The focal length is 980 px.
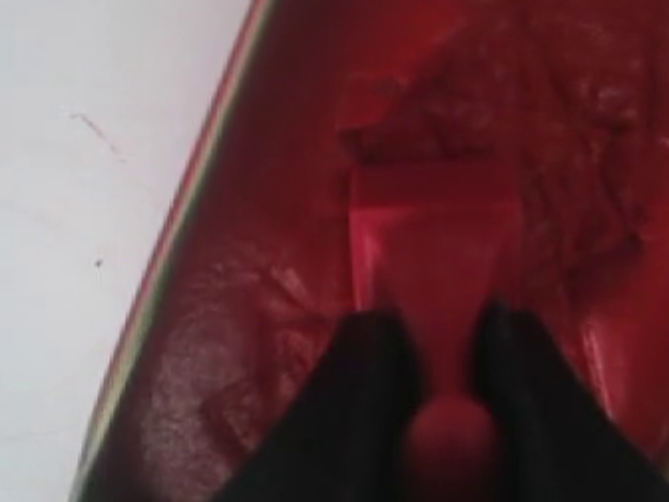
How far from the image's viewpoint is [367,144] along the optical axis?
5.85 inches

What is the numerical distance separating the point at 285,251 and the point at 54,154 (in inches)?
1.75

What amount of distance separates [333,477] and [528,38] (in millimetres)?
84

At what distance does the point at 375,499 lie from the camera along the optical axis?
0.086 meters

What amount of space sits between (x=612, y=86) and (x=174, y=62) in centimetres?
7.0

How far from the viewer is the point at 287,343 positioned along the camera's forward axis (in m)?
0.154

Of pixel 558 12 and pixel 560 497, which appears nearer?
pixel 560 497

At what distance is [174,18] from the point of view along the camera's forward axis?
0.515ft

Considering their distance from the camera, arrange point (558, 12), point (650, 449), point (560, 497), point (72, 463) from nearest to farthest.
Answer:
point (560, 497), point (558, 12), point (650, 449), point (72, 463)

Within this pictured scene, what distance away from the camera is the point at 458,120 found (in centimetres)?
14.9

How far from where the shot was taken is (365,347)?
106mm

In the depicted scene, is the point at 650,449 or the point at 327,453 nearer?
the point at 327,453

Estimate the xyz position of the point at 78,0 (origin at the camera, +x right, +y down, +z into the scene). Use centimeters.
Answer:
(-4.0, -4.0, 15.6)

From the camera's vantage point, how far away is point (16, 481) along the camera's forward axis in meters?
0.193

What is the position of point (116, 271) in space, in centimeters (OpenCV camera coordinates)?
(-3.7, 0.3, 17.6)

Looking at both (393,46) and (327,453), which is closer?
(327,453)

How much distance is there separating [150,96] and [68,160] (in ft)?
0.059

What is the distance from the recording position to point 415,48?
14.8cm

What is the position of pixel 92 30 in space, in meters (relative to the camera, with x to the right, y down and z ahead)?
(-0.039, -0.035, 0.158)

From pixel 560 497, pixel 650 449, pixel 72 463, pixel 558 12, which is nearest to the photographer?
pixel 560 497

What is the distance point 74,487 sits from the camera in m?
0.191

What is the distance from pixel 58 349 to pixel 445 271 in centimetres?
9.4

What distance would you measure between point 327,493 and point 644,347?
0.095m
